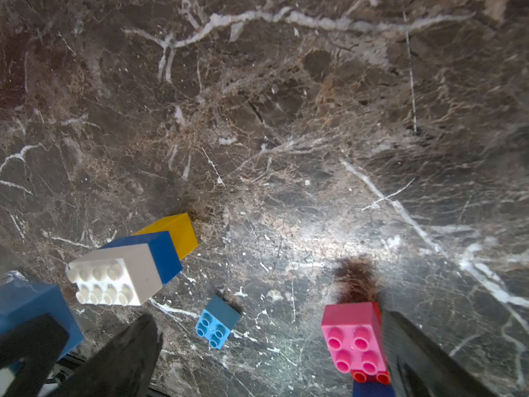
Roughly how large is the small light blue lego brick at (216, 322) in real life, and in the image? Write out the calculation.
Physical size ≈ 3.7 cm
Opposite edges: (206, 338), (228, 305)
Apparent size = √((228 - 206)² + (338 - 305)²) = 40 px
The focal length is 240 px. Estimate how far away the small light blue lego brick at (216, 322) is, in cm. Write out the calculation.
Distance = focal length · physical size / apparent size = 240 · 3.7 / 40 = 22.2 cm
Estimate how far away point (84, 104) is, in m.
0.229
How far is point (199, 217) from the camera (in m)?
0.216
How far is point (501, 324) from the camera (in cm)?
14.8
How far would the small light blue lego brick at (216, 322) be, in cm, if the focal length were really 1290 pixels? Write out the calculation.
Distance = focal length · physical size / apparent size = 1290 · 3.7 / 40 = 119.3 cm
